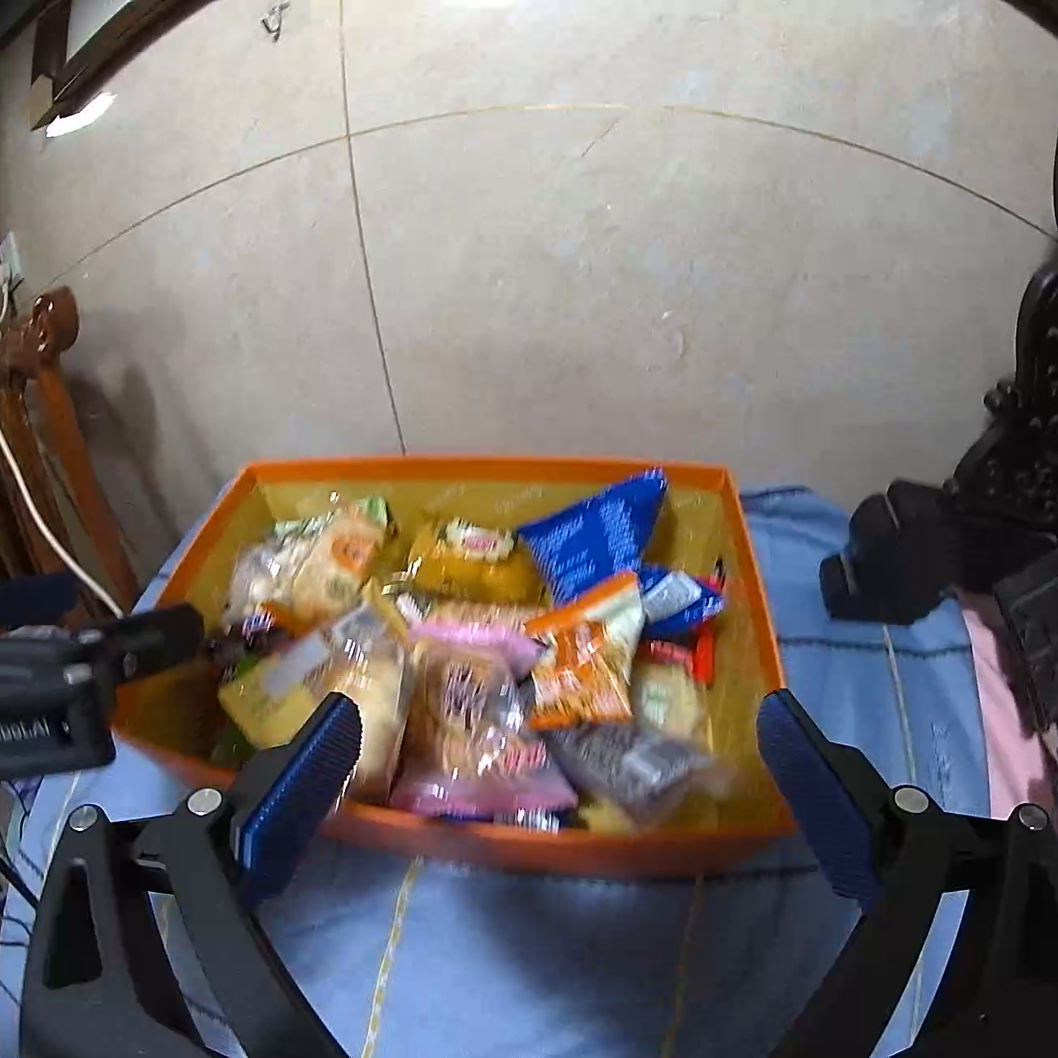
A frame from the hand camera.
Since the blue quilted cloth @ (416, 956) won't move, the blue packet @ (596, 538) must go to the left in the image to meet it.
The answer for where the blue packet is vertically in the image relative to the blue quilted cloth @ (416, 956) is up.
